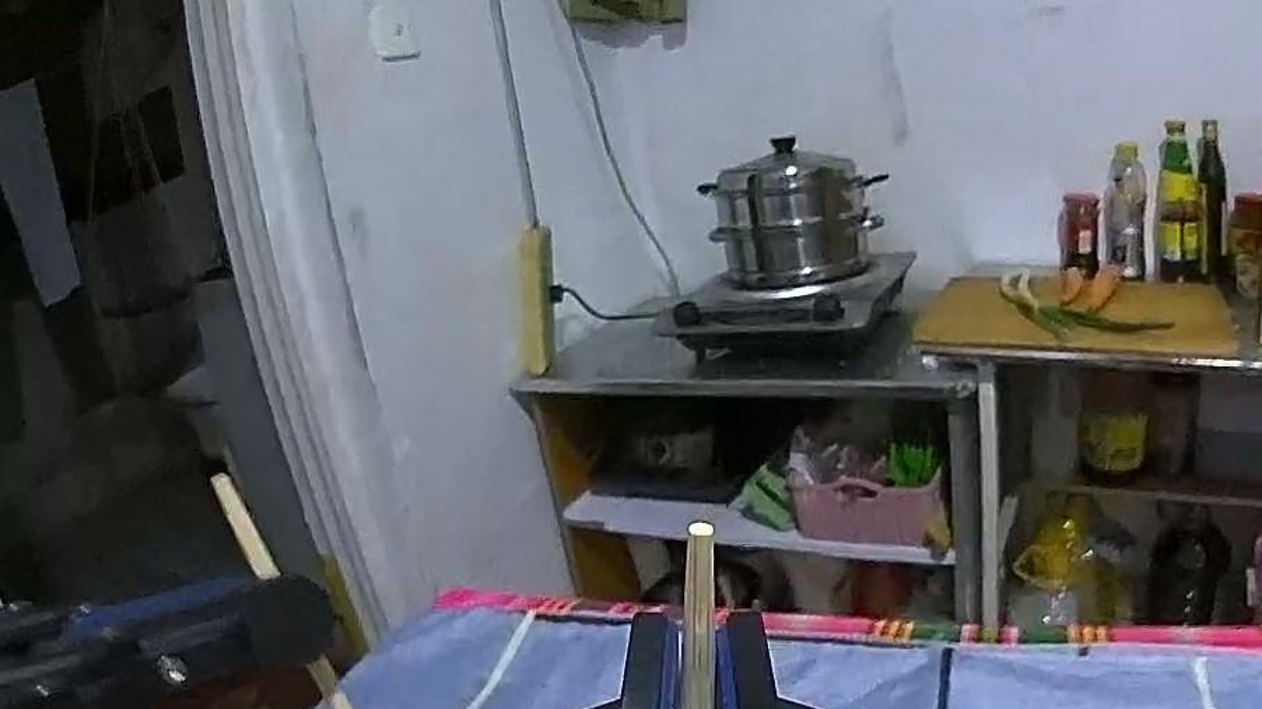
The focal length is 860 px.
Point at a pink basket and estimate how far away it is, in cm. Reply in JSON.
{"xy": [859, 511], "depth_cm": 122.3}
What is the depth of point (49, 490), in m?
2.550
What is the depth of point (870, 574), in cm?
134.7
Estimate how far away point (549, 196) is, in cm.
144.1
